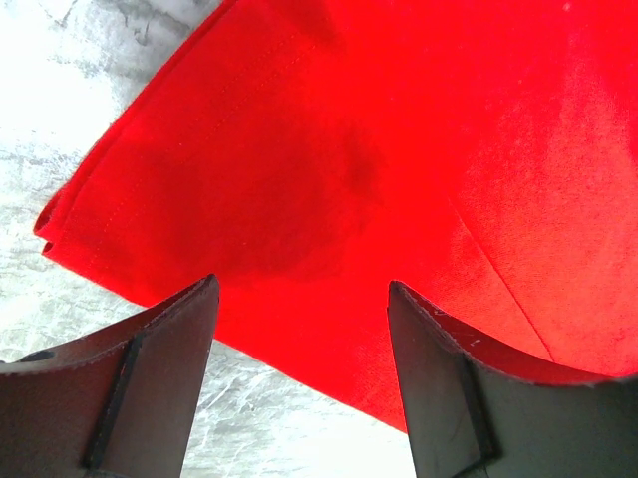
Prompt: how far is the red cloth @ [322, 151] away from the gripper tips
Response: The gap from the gripper tips to the red cloth @ [322, 151] is around 5.2 centimeters.

